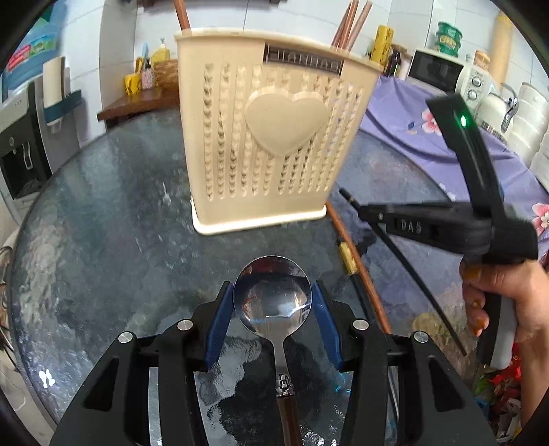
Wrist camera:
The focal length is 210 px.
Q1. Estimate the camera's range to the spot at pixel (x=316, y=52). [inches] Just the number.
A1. 3.5

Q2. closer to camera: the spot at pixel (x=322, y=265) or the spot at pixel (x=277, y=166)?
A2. spot at pixel (x=277, y=166)

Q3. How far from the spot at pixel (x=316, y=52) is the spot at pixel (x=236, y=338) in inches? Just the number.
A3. 7.3

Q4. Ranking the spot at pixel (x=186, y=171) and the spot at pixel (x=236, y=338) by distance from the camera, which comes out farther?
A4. spot at pixel (x=186, y=171)

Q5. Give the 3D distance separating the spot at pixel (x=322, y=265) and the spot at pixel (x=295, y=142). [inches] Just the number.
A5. 4.0

